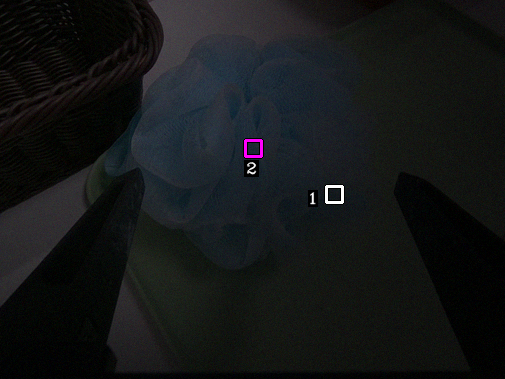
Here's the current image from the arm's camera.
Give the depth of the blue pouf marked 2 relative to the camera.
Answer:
5.7 inches
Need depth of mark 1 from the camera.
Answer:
6.2 inches
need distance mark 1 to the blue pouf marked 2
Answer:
1.8 inches
